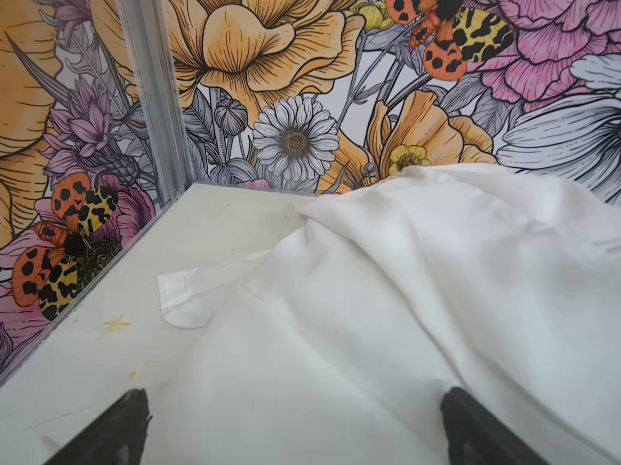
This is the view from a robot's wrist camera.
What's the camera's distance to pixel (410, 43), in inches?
That's 14 inches.
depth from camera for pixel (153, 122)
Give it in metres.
Approximately 0.42 metres.
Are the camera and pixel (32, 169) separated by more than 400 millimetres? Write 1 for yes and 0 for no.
0
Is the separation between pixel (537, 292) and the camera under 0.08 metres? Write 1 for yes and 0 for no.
0
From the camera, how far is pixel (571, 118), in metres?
Roughly 0.38 metres from the viewpoint.
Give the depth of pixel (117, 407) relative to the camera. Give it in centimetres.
Estimated at 8 centimetres.
